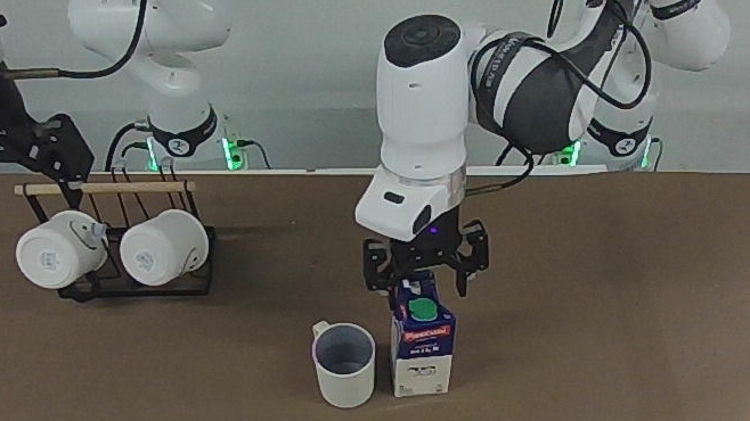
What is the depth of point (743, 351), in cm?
103.9
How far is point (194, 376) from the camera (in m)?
1.000
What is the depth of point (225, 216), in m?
1.184
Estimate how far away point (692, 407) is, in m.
0.982
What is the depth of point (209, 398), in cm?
97.8
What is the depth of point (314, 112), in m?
1.891
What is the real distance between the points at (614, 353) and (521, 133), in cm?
48.5
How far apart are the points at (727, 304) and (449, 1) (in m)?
1.001
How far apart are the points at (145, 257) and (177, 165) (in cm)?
41.6
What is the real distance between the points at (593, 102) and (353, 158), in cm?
143.5
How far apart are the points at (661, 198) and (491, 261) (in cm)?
33.6
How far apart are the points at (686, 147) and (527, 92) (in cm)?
160.3
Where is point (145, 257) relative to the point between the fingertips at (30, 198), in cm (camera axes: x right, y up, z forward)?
1.7, -4.0, 26.1
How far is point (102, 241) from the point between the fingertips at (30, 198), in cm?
28.7
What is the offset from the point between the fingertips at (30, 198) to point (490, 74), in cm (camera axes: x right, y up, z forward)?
45.5, 11.1, -3.9
